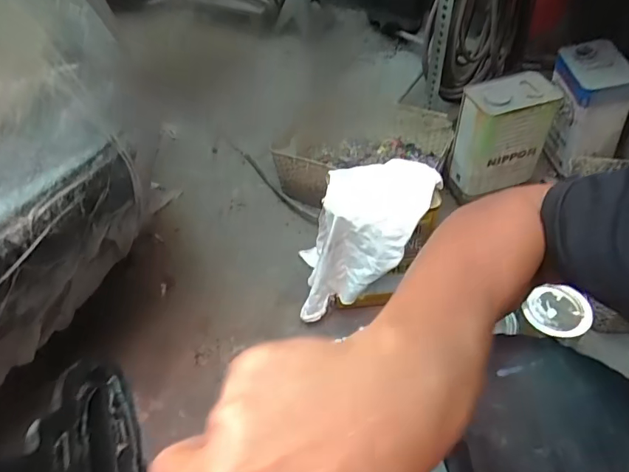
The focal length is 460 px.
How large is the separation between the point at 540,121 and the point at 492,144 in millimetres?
93

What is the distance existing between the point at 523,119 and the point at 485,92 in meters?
0.079

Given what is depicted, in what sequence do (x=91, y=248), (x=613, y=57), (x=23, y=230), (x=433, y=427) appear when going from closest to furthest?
(x=433, y=427)
(x=23, y=230)
(x=91, y=248)
(x=613, y=57)

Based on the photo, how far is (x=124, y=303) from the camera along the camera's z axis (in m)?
0.879

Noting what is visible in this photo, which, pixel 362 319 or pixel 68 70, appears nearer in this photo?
pixel 68 70

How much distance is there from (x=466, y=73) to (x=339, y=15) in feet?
1.530

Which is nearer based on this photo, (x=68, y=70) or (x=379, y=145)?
(x=68, y=70)

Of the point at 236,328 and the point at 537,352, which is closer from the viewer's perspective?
the point at 537,352

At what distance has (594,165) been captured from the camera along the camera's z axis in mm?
827

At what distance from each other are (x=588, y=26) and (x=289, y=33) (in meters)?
0.768

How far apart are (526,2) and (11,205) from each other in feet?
3.588

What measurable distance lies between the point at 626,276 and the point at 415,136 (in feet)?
2.700

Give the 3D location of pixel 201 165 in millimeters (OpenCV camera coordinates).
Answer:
(-294, -184, 1207)

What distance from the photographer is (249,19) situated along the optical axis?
127.8 cm

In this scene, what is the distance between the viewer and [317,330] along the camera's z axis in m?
0.824

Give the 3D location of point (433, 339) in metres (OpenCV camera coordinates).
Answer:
(0.053, 0.046, 0.207)

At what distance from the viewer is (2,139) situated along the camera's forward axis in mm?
406

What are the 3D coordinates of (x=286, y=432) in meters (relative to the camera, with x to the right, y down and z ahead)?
(-0.011, 0.073, 0.172)

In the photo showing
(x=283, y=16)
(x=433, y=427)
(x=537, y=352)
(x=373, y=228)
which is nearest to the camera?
(x=433, y=427)

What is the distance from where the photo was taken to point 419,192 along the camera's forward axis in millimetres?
675

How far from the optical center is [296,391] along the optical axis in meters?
0.182

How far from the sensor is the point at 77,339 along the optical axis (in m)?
0.844

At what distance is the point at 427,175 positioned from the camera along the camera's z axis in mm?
690
